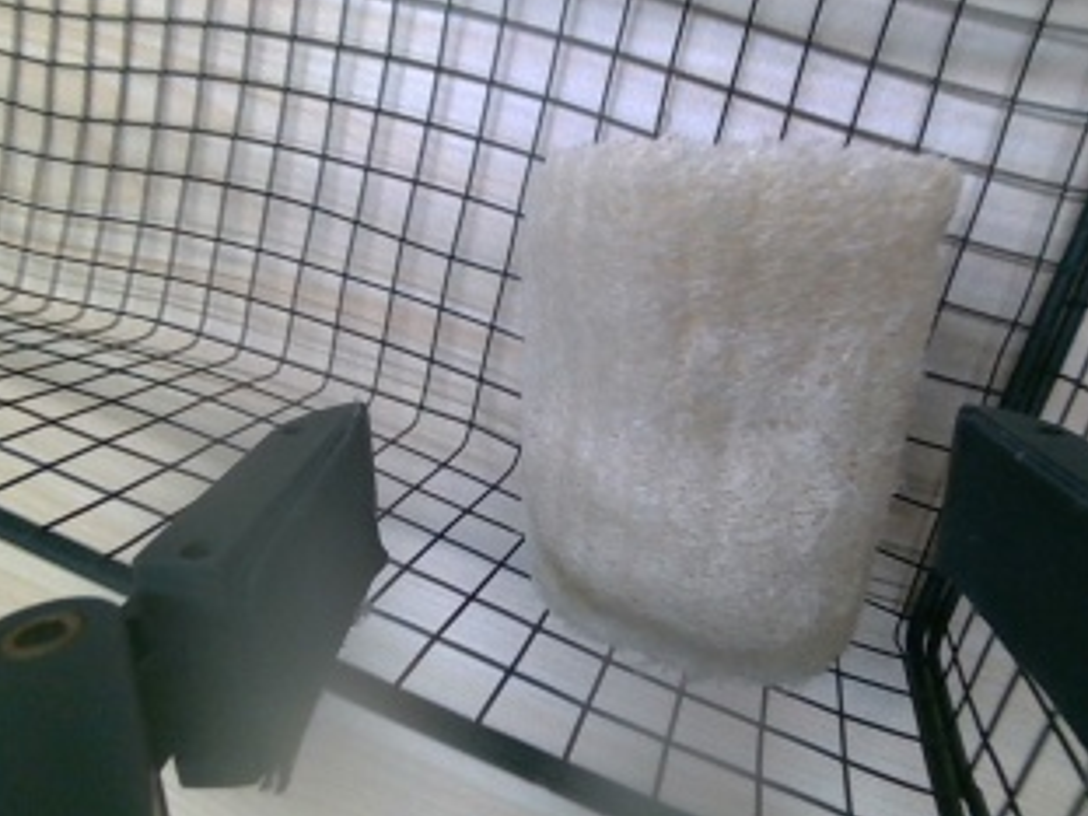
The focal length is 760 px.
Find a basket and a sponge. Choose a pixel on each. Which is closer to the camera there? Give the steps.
Basket: pixel (187, 173), depth ≈ 19.4 cm
Sponge: pixel (732, 267), depth ≈ 9.5 cm
Depths: 9.5 < 19.4
Closer: sponge
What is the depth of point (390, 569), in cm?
19.8
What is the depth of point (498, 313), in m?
0.175
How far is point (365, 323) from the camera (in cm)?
18.6
